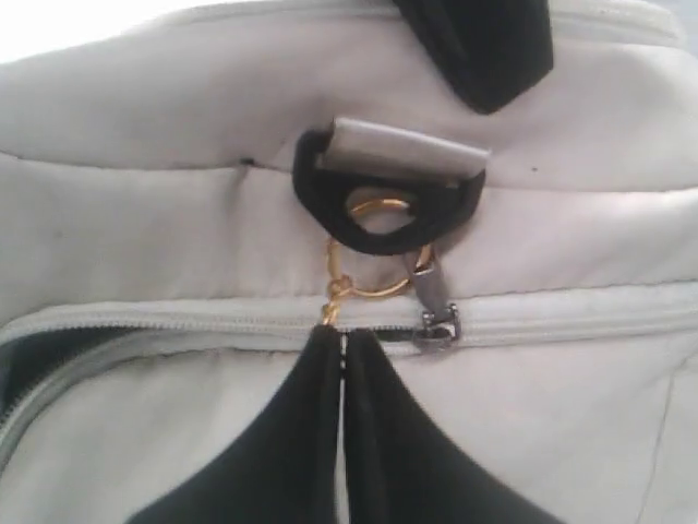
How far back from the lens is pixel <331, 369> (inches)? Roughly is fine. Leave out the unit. 4
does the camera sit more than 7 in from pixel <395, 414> no
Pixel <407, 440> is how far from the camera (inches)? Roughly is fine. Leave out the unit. 3
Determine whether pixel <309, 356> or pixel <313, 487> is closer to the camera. pixel <313, 487>
